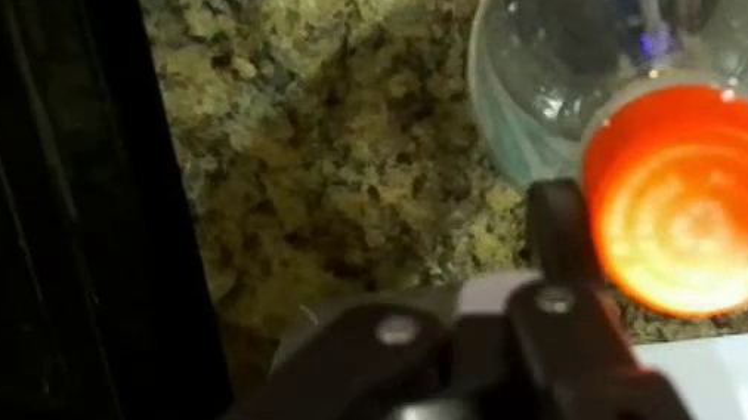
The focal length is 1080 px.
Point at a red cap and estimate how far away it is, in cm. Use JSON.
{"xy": [694, 184], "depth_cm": 15.3}
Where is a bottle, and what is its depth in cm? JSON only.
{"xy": [646, 48], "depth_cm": 19.1}
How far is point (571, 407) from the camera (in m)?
0.099
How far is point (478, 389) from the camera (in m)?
0.119
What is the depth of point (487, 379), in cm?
12.1
